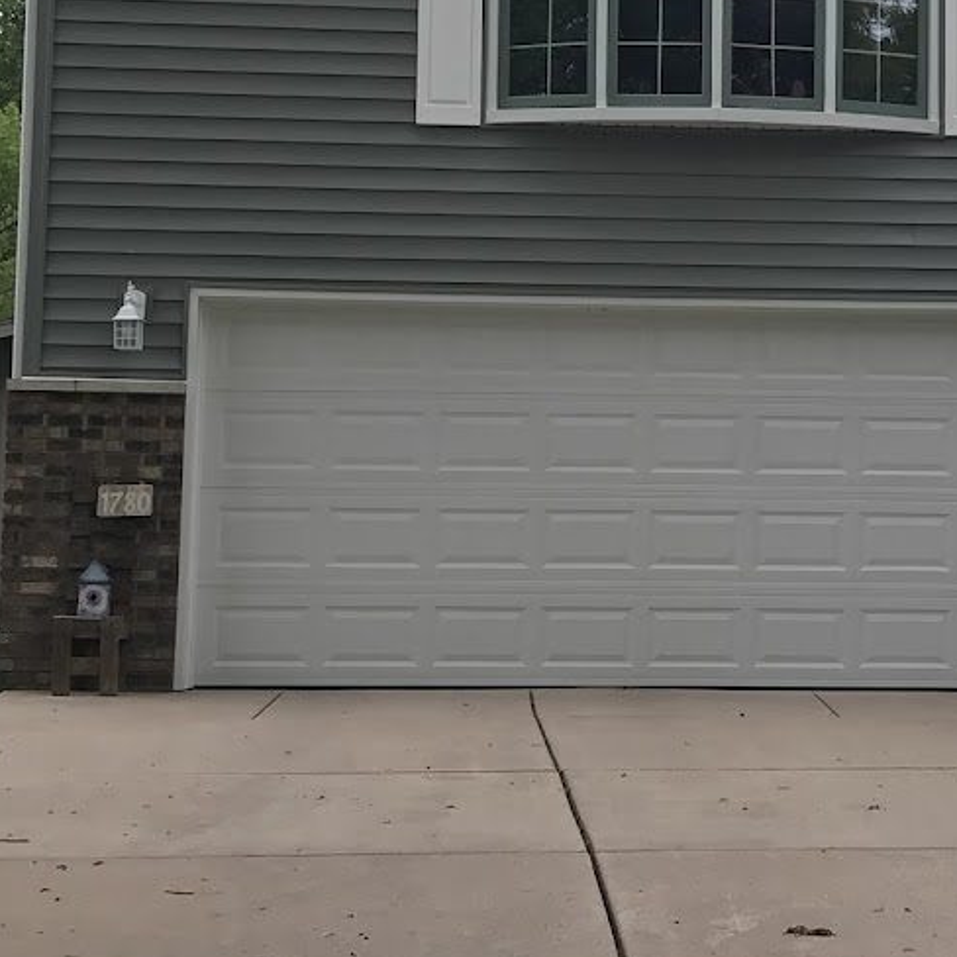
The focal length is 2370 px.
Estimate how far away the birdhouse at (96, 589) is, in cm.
1253.9
